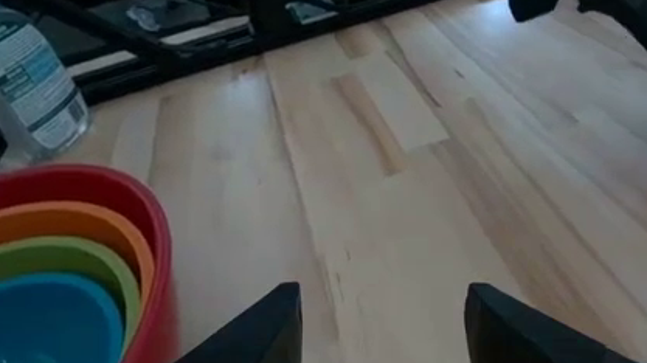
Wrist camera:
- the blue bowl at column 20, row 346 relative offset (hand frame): Left 0.183 m; down 0.108 m; forward 0.138 m
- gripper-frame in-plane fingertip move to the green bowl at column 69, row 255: Left 0.155 m; down 0.060 m
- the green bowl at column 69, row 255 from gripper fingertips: 0.228 m
